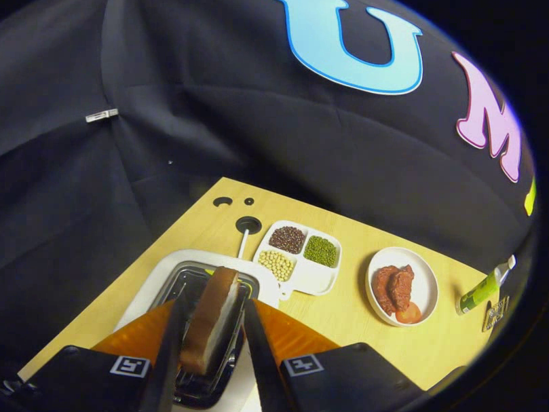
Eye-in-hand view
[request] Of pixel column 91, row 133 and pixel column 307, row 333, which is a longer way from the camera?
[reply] Pixel column 91, row 133.
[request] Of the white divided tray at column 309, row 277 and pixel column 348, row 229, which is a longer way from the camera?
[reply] Pixel column 348, row 229.
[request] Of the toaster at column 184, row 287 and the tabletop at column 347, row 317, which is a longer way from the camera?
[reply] The tabletop.
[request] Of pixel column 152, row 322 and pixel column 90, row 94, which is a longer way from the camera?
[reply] Pixel column 90, row 94.
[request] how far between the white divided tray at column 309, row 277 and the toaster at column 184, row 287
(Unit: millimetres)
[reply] ~261 millimetres.
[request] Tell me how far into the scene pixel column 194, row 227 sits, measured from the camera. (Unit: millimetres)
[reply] ~464 millimetres.
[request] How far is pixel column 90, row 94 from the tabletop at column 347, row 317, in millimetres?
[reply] ~872 millimetres.
